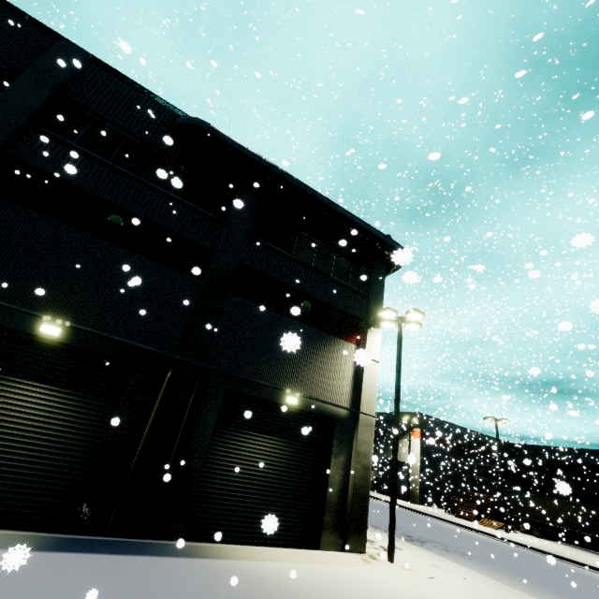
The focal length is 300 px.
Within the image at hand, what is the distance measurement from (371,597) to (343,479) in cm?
437

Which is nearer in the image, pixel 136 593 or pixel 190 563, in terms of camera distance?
pixel 136 593

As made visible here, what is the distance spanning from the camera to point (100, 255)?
991cm

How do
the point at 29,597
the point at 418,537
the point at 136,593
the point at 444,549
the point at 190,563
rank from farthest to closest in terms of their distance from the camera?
the point at 418,537
the point at 444,549
the point at 190,563
the point at 136,593
the point at 29,597

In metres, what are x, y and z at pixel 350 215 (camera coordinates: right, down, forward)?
(2.56, -4.21, 15.04)

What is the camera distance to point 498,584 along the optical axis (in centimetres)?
1093

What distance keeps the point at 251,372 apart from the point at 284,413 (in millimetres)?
2239

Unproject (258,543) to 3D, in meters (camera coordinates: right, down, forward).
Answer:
(-1.36, 8.15, 10.01)

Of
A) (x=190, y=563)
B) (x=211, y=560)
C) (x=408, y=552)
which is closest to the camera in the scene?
(x=190, y=563)

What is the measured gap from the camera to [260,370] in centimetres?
1155

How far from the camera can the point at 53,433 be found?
325 inches

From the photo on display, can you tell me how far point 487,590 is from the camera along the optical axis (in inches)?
397

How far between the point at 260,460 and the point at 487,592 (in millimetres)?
8513

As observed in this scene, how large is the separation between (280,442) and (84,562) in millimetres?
6398

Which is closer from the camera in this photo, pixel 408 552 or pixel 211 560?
pixel 211 560

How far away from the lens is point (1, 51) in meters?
10.3

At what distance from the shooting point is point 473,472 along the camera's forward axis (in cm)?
4341

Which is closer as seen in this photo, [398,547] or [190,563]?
[190,563]

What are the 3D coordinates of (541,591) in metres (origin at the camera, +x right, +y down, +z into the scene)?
(10.03, 12.08, 12.41)

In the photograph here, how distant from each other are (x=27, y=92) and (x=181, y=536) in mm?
15090

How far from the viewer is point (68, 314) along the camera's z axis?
29.5 ft

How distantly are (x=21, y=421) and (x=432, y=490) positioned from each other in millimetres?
44898

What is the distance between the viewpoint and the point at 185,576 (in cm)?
662
